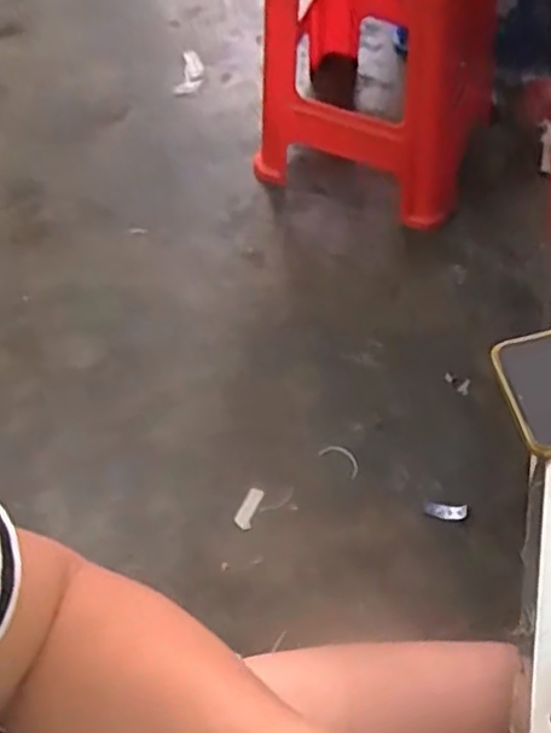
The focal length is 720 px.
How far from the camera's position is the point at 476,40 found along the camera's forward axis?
1.414 m

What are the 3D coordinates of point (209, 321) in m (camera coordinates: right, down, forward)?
(-0.109, -0.066, 1.372)

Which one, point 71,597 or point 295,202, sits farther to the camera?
point 295,202

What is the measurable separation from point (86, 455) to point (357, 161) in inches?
29.35

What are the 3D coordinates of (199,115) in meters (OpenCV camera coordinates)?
(-0.143, -0.514, 1.715)

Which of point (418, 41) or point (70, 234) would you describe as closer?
point (418, 41)

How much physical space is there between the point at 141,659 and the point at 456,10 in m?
1.244

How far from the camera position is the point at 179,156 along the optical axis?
5.388 ft

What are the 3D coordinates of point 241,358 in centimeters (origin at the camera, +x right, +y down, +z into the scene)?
(-5.2, -0.2, 132.3)

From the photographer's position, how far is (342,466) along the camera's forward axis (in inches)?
46.99

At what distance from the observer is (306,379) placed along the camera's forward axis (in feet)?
4.226

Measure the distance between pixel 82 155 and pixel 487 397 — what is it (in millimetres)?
952

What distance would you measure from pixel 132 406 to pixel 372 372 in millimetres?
420

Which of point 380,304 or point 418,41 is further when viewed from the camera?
point 380,304

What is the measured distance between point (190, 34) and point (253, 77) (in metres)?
0.230

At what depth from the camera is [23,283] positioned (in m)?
1.507

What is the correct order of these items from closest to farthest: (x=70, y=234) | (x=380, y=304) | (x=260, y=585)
(x=260, y=585)
(x=380, y=304)
(x=70, y=234)

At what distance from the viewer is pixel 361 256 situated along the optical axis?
4.779 feet

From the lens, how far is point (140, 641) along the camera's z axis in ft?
0.873

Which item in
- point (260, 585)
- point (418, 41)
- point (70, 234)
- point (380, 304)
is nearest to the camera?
point (260, 585)

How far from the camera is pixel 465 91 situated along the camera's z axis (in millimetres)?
1472

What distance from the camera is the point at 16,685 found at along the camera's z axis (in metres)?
0.278

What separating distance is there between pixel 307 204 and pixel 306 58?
1.278 feet
